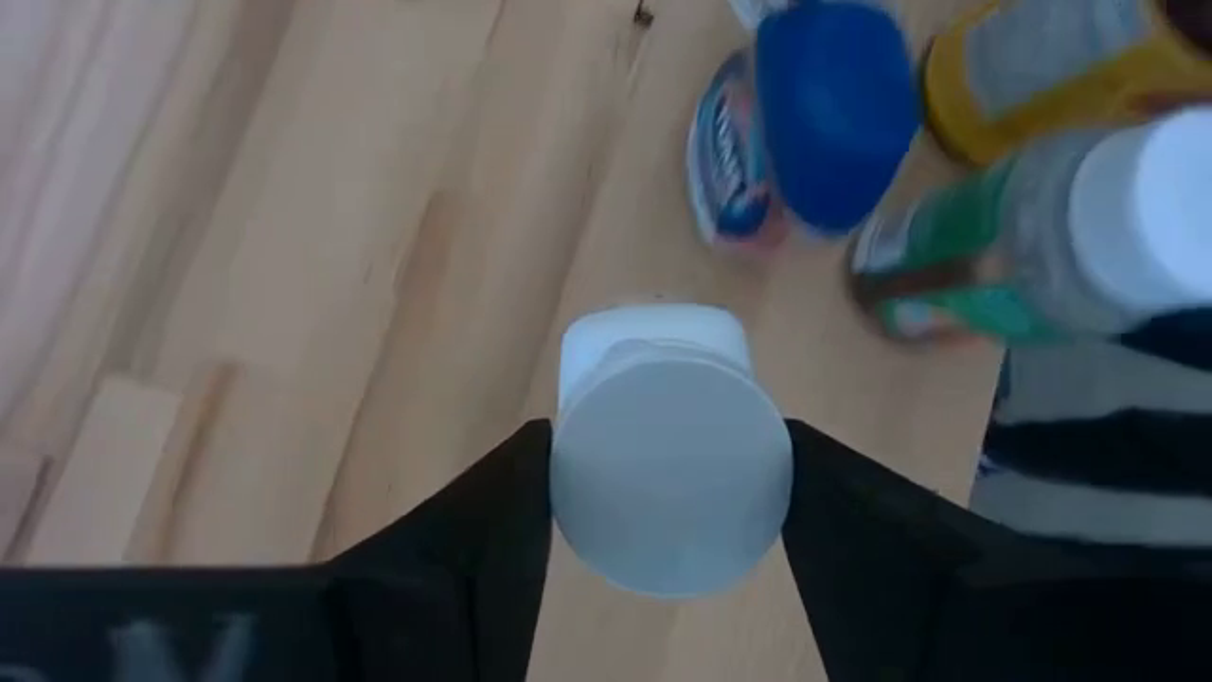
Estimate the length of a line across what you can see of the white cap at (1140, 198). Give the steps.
Real size ≈ 4.9 cm
Opposite edges: (1140, 127), (1140, 311)
Size in pixels = 311 - 127 = 184 px
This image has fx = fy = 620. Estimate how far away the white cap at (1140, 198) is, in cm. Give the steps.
Distance = focal length × real size / size in pixels = 620 × 4.9 / 184 = 16.5 cm
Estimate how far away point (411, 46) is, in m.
0.38
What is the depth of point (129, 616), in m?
0.03
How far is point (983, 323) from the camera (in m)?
0.20
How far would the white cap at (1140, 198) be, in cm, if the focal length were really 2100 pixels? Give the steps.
Distance = focal length × real size / size in pixels = 2100 × 4.9 / 184 = 55.9 cm
